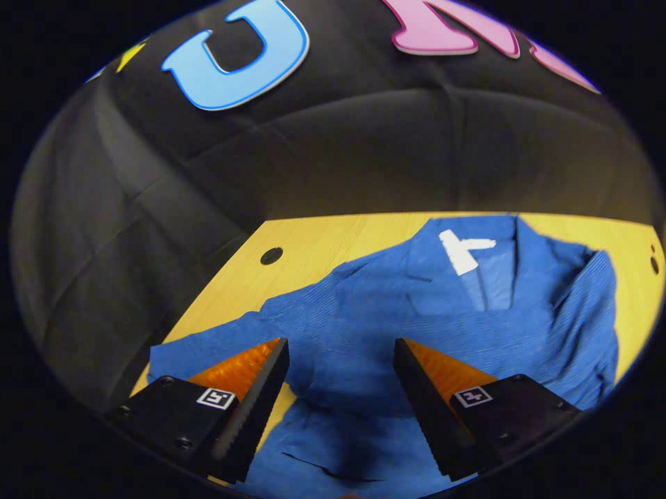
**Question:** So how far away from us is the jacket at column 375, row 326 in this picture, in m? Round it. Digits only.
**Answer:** 0.23

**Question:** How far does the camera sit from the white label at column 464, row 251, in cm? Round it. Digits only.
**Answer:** 27

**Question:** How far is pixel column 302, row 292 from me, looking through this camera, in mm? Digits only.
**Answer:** 295

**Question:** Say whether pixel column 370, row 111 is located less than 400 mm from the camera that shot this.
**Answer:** Yes

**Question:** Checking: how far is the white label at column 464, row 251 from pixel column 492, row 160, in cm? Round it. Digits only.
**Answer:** 17

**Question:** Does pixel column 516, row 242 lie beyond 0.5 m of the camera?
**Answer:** No

